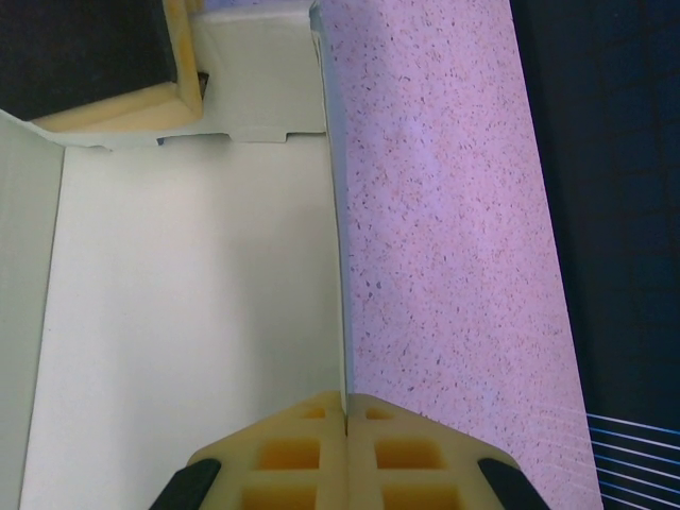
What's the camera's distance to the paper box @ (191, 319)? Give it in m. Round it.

Its depth is about 0.18 m.

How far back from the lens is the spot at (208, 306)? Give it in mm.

Roughly 179 mm from the viewpoint.

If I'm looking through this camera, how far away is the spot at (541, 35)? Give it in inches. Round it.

The camera is 15 in from the spot at (541, 35).

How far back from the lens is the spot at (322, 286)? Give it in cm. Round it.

Estimated at 20 cm.

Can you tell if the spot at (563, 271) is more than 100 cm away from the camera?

no

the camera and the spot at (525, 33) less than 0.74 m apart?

yes

